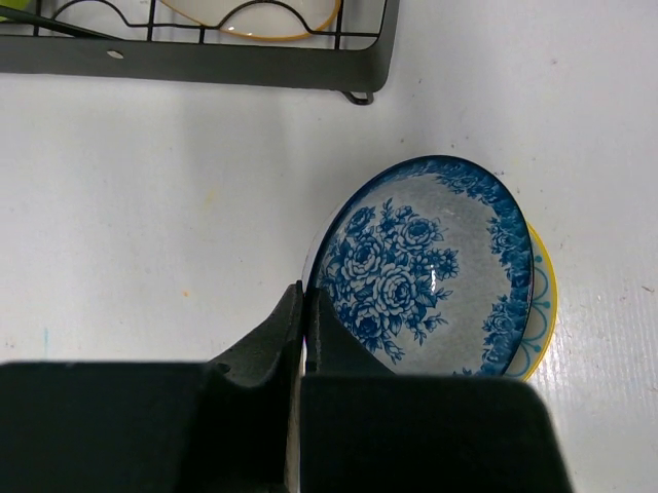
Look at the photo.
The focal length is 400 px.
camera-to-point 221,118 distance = 27.9 centimetres
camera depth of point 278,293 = 27.1 centimetres
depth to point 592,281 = 23.9 centimetres
